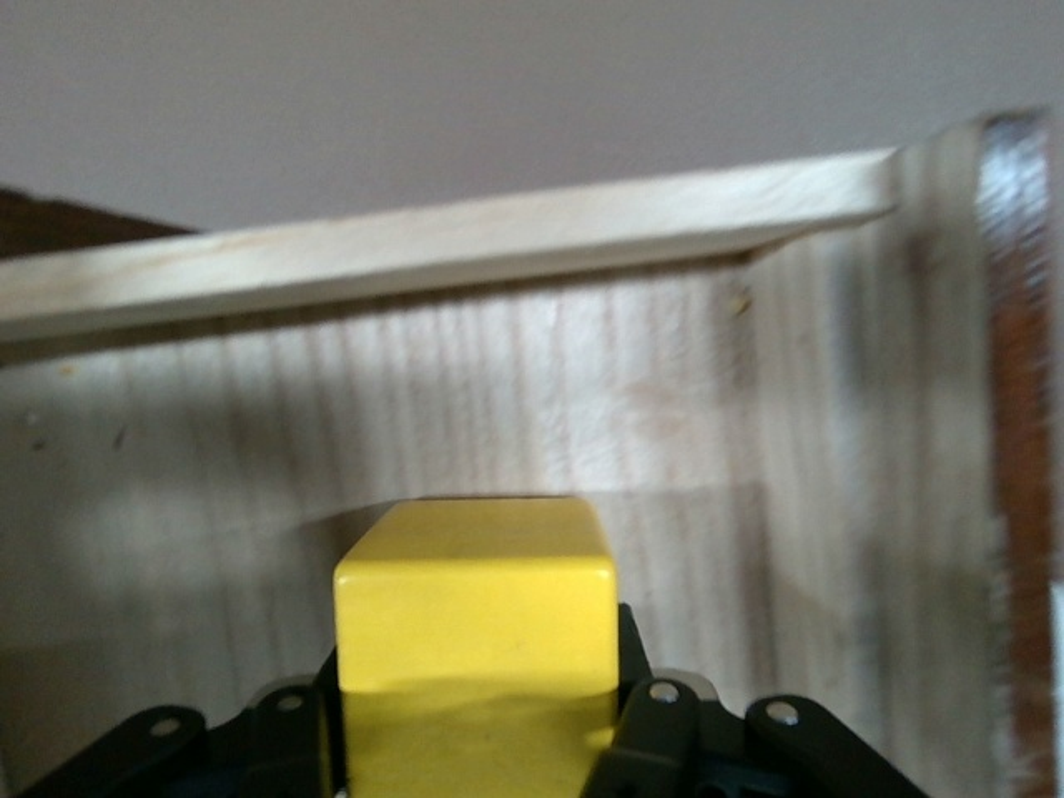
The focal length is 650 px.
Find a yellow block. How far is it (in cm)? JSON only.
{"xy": [477, 602], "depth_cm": 12.1}
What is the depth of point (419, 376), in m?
0.17
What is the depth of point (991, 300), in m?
0.09
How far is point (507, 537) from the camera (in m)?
0.14
